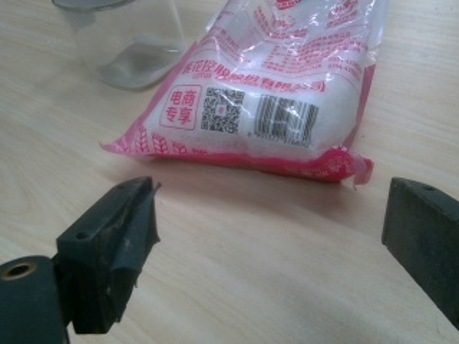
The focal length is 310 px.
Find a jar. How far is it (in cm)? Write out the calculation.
Pixel: (124, 43)
Opposite edges: (76, 45), (184, 45)
Size in the image = 184 - 76 = 108 px
Physical size ~ 8.3 cm
Depth = focal length * physical size / size in the image = 310 * 8.3 / 108 = 23.8 cm
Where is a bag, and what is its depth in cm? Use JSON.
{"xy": [274, 86], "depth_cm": 15.7}
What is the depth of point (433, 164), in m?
0.175
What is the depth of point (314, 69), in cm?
16.5
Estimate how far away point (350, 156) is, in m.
0.145
